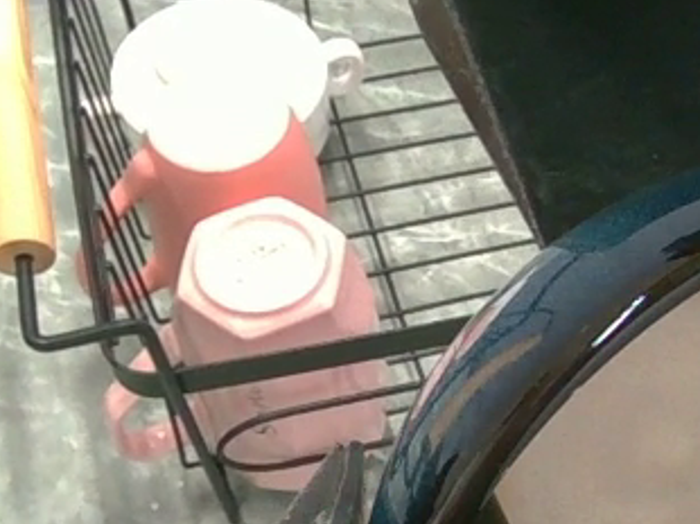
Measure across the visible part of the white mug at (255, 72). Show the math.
Real span ≈ 12.9 cm
Endpoints: (115, 57), (357, 84)
Span in pixels = √((357 - 115)² + (84 - 57)²) = 244 px
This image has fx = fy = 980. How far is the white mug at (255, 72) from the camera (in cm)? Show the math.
Distance = focal length · real span / span in pixels = 980 · 12.9 / 244 = 51.8 cm
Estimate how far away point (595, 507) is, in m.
0.137
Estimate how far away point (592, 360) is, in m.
0.091
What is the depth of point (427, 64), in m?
0.600
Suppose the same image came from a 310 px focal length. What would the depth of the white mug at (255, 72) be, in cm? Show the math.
Distance = focal length · real span / span in pixels = 310 · 12.9 / 244 = 16.4 cm
